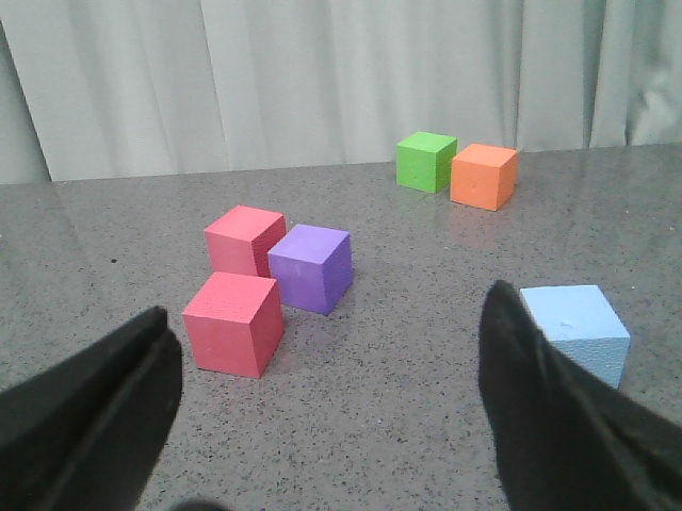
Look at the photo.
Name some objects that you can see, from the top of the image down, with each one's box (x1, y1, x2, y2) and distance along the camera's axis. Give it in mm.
green cube: [396, 132, 457, 193], 689 mm
orange cube: [451, 144, 518, 211], 634 mm
pinkish red cube: [205, 205, 287, 277], 520 mm
purple cube: [269, 225, 354, 315], 477 mm
pinkish red cube: [182, 273, 285, 378], 411 mm
light blue cube: [520, 285, 630, 388], 382 mm

